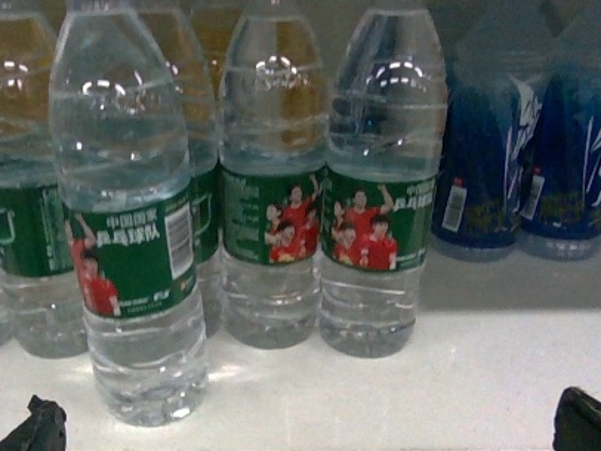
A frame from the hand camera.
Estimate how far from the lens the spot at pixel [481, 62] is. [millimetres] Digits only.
455

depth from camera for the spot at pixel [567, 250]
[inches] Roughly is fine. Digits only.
20

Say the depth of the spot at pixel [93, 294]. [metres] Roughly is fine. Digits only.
0.26

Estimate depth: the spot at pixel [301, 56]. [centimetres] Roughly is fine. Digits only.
32

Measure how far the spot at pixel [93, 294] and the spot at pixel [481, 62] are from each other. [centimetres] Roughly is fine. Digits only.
33

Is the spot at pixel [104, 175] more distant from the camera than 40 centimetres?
no

